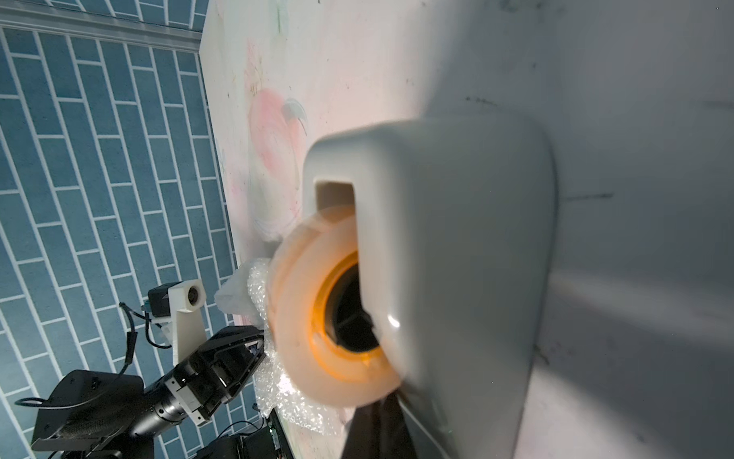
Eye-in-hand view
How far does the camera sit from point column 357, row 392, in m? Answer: 0.068
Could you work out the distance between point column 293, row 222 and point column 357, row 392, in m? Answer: 0.200
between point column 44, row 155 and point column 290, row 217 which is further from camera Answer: point column 44, row 155
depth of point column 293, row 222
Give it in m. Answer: 0.251
